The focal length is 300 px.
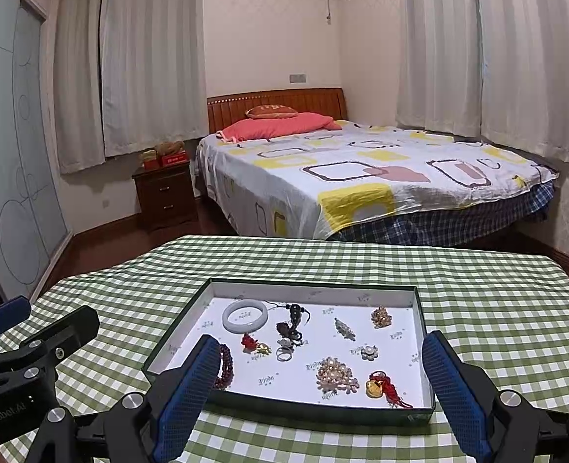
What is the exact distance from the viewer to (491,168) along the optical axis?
109.1 cm

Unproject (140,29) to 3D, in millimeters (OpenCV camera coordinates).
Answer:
(-1255, -1702, 1898)

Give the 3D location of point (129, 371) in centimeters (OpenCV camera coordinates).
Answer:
(-22.7, 18.8, 35.4)

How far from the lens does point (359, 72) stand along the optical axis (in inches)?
100.94

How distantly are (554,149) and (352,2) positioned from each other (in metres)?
2.369

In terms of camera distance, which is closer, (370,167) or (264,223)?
(370,167)

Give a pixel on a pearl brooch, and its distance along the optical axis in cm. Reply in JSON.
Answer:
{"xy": [336, 374], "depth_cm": 32.2}

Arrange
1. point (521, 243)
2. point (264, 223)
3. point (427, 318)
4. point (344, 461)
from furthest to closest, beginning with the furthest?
point (521, 243) → point (264, 223) → point (427, 318) → point (344, 461)

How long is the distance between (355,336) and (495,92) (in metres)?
1.785

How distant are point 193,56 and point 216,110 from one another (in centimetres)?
54.9

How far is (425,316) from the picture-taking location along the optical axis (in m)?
0.394

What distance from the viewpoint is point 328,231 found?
69.8 cm

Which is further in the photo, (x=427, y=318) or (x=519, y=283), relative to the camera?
(x=519, y=283)

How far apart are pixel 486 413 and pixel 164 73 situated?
106.97 inches

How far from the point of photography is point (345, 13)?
2468mm

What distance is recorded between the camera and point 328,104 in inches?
112.16

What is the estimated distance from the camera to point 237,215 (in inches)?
58.14

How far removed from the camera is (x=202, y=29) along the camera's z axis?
2.085 metres
